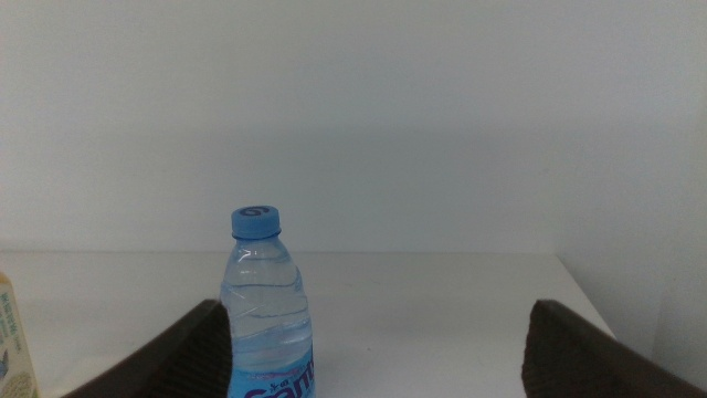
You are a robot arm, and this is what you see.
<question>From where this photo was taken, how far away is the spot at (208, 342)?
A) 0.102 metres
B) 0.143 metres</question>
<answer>A</answer>
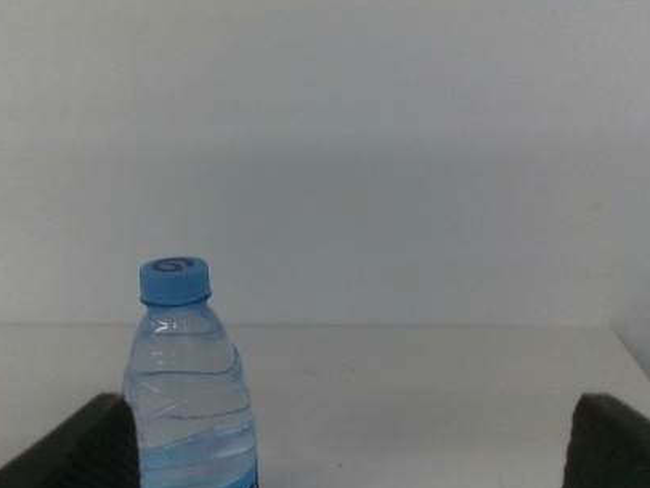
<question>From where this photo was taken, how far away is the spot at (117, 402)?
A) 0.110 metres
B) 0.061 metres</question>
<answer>A</answer>
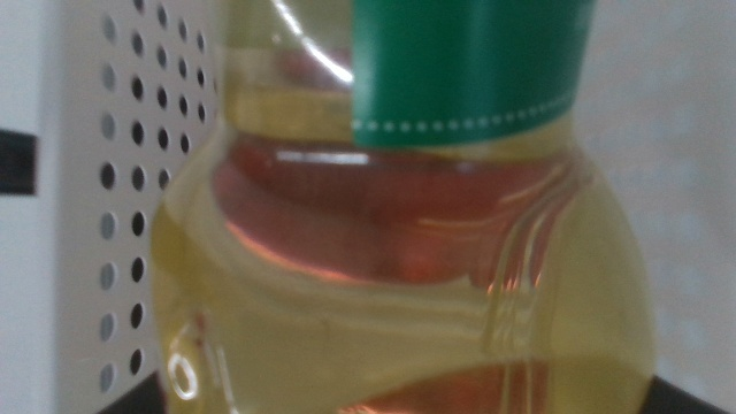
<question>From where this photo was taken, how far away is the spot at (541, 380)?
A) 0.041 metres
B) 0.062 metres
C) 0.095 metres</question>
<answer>C</answer>
